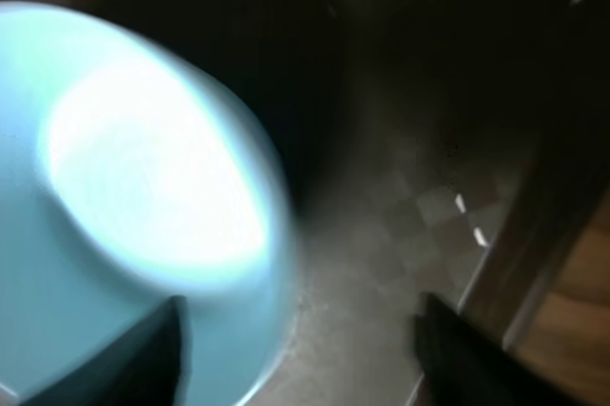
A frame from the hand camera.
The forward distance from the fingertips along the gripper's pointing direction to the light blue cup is 1.1 inches.
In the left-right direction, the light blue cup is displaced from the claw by 3.4 inches left.
